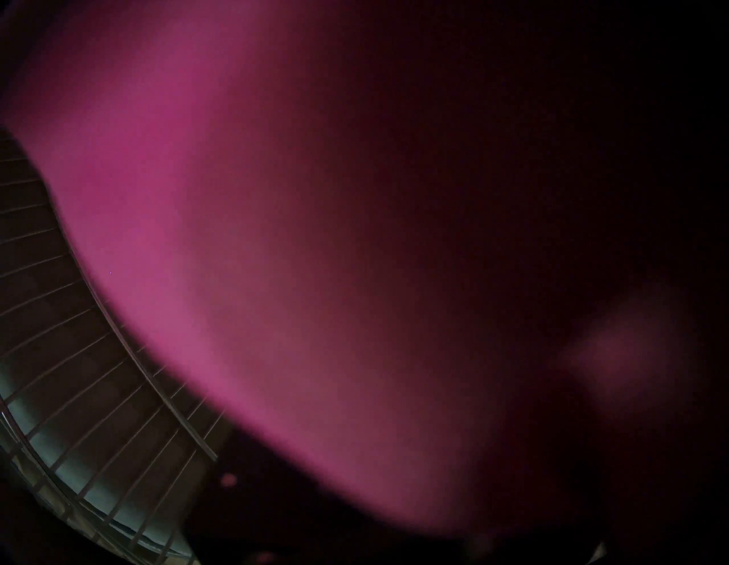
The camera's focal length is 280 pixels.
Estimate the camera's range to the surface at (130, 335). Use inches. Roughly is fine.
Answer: Roughly 7 in.
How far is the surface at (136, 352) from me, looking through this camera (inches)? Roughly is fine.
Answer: Roughly 7 in.
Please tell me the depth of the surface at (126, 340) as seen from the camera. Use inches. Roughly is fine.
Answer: Roughly 6 in.
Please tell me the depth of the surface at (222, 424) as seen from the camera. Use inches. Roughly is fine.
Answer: Roughly 8 in.
